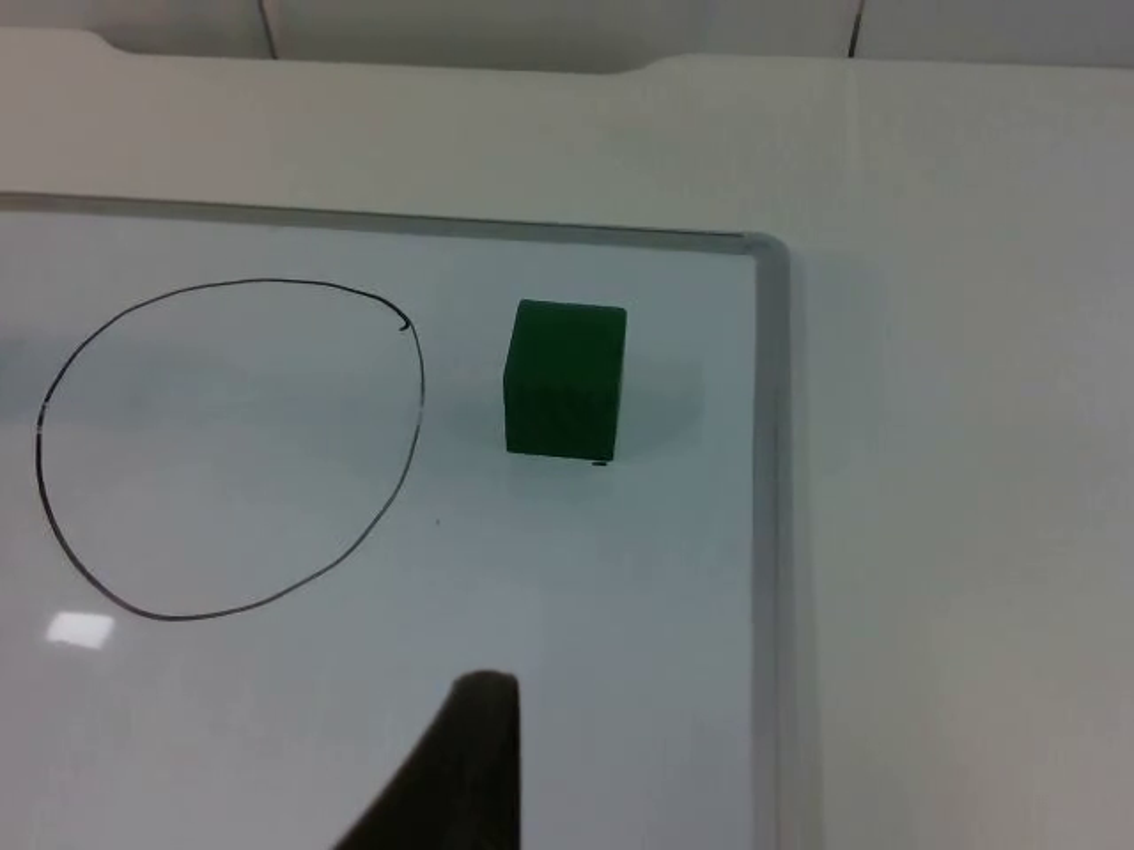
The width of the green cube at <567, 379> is 50 mm.
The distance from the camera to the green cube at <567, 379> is 449 mm.
